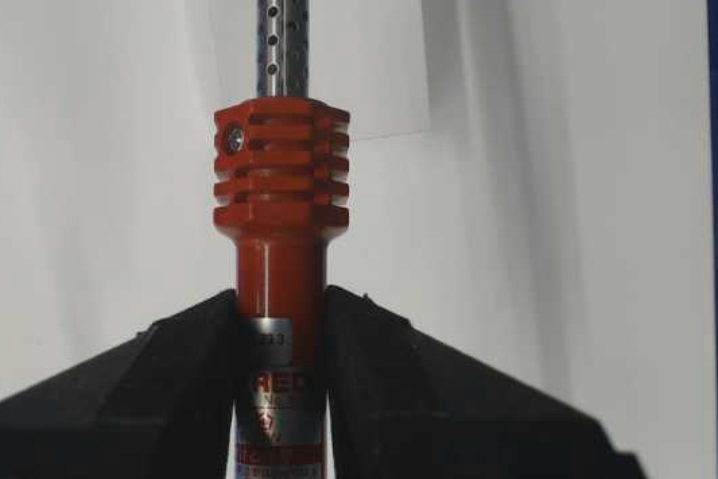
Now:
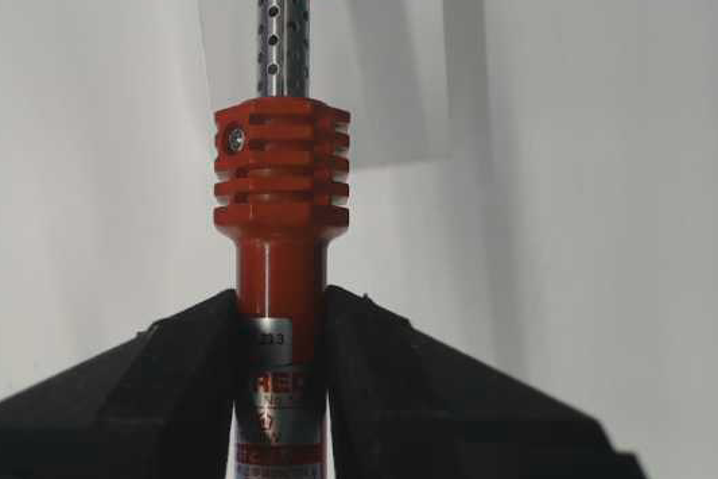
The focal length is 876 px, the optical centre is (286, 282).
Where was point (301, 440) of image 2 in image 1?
moved
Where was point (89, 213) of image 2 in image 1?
[111, 187]
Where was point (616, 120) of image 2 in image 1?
[579, 100]
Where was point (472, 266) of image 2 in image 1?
[453, 232]
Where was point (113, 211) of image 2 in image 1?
[132, 184]
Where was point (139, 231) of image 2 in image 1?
[155, 203]
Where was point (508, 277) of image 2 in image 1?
[486, 242]
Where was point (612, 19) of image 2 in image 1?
[572, 10]
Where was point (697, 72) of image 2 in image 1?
[650, 56]
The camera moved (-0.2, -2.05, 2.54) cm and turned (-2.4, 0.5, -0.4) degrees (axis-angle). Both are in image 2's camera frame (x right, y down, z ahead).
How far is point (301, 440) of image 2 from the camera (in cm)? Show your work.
Match in image 1: it moved, so can't triangulate
Depth ≈ 15.0 cm
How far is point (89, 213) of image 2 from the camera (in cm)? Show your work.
Match in image 1: (111, 187)
Lens distortion: small
Without the rotation = (111, 187) rotated by (2.4, -0.5, 0.4) degrees = (103, 148)
Parallax in y = 148 − 213 = -65 px
Pixels from centre = 148 − 282 = -134 px
Depth = (focal length × move down − pixels from centre × move ahead) / parallax = (876 × (-2.05) − (-134) × 2.54) / (-65) = (-1795.8 − (-340.36)) / (-65) = -1455.44 / (-65) = 22.4 cm
